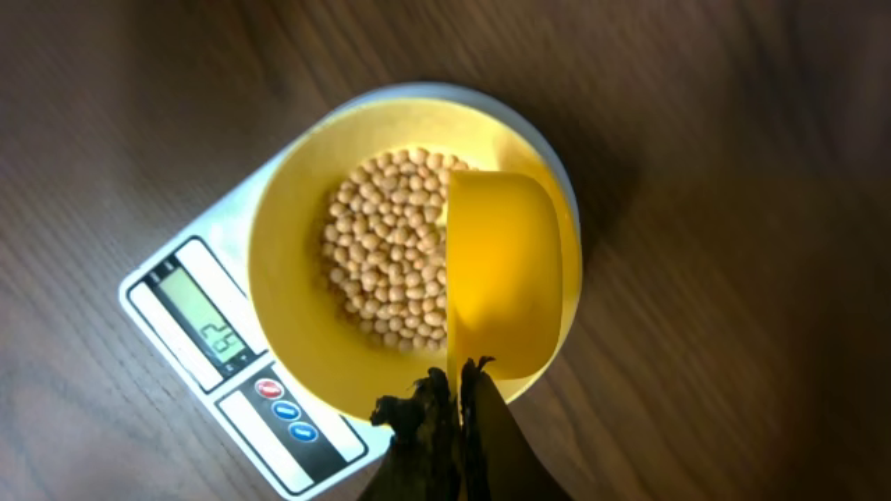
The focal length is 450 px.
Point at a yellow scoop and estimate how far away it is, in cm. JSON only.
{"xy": [503, 244], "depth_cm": 11.1}
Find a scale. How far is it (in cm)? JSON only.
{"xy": [308, 444], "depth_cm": 23.6}
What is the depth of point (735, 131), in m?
0.235
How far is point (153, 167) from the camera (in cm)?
23.6
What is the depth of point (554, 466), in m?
0.258
